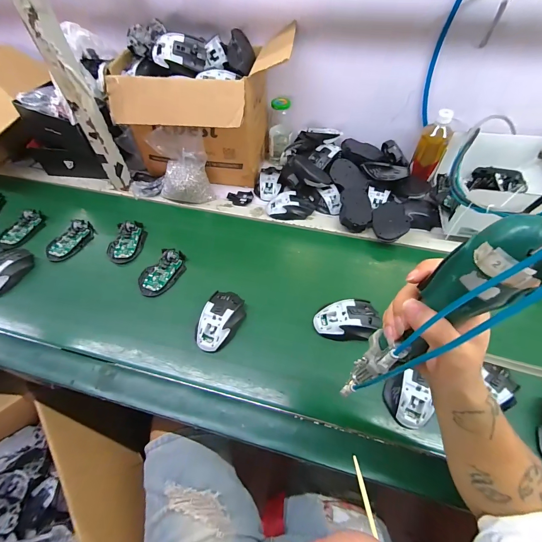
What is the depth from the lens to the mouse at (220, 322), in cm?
53.6
